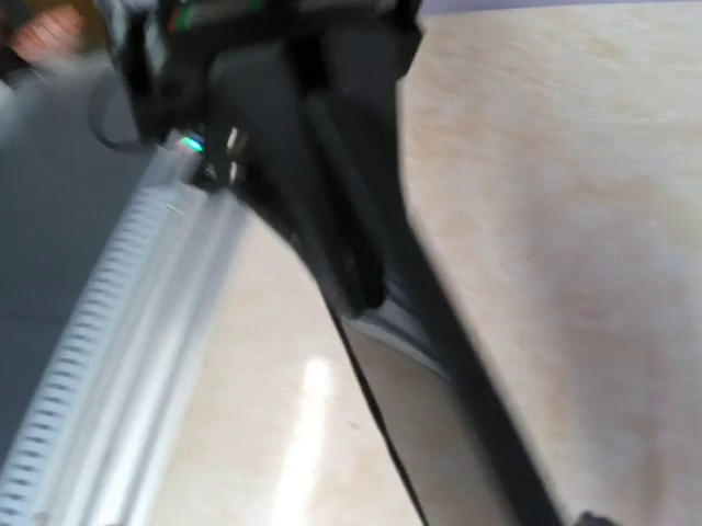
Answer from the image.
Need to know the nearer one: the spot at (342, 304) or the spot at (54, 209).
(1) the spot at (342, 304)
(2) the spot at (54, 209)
1
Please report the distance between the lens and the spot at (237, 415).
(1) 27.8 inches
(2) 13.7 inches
2
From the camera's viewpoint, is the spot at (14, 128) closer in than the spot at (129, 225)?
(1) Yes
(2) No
2
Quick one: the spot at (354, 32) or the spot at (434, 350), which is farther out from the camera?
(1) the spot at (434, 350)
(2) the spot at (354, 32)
2
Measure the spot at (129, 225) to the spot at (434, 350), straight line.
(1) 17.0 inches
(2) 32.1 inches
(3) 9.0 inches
1
